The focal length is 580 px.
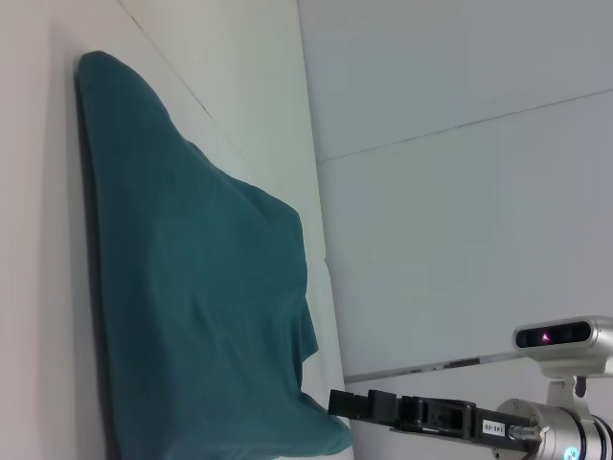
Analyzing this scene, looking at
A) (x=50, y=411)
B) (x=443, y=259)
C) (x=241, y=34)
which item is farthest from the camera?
(x=443, y=259)

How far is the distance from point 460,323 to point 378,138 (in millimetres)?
343

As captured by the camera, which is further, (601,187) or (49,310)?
(601,187)

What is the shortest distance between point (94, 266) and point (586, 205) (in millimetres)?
746

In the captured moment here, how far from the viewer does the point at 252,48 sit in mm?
752

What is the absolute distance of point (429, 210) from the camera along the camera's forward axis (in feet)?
3.010

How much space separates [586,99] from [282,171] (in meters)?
0.495

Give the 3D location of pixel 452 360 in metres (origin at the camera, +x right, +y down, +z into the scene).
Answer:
(0.216, 0.180, 0.830)

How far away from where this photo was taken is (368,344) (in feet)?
2.890

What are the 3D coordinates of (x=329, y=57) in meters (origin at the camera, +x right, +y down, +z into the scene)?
(0.054, -0.331, 1.093)

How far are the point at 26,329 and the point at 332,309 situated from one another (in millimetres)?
671

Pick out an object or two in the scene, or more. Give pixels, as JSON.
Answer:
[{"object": "shirt", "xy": [191, 288]}]

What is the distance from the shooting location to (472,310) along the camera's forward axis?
0.843 metres

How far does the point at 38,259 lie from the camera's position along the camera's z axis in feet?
0.892

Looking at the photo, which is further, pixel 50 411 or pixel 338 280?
pixel 338 280

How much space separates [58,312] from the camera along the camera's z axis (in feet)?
0.910

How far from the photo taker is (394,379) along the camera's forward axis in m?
0.851

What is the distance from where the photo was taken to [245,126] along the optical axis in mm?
646
